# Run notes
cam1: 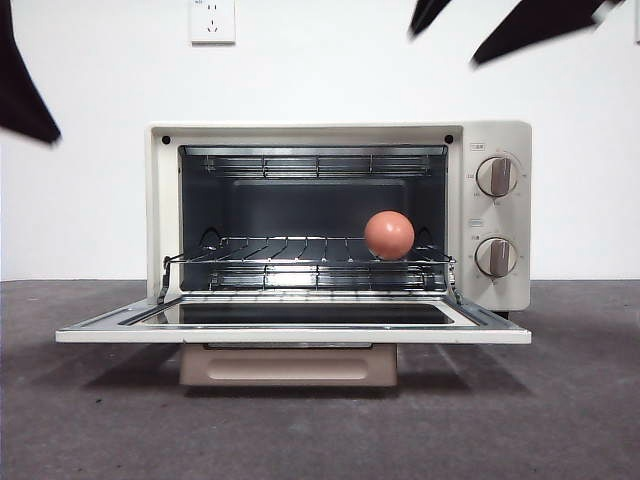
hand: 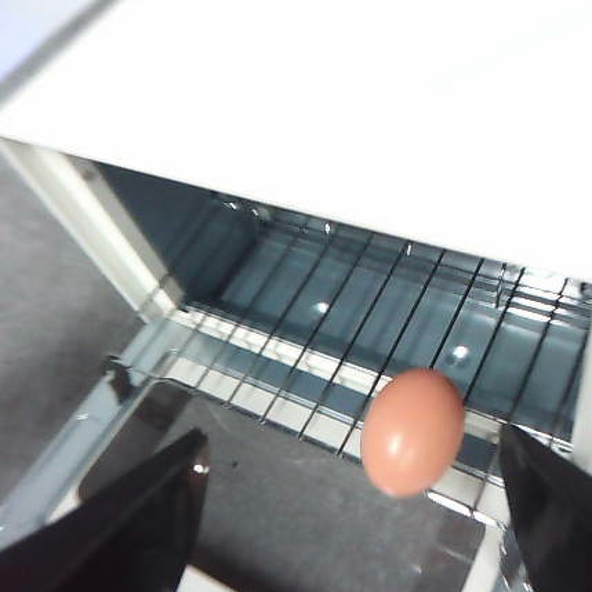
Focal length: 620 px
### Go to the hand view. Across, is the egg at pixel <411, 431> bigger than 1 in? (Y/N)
Y

